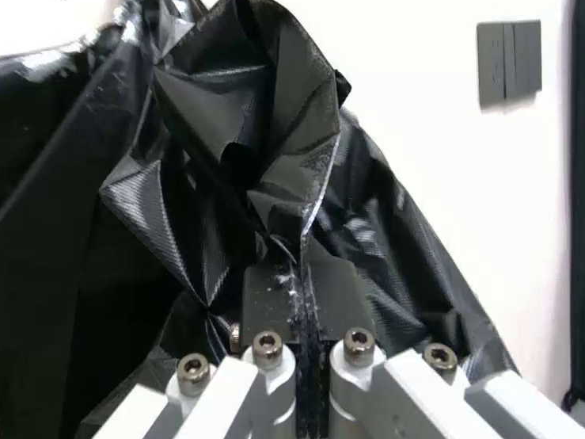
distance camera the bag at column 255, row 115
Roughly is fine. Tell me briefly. Approximately 0.16 m.
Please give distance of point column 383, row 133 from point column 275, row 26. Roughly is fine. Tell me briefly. They're about 0.32 m apart.
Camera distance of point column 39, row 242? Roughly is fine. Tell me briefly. Its depth is about 0.26 m.
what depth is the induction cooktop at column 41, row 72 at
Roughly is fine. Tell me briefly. I don't see any induction cooktop in this image.
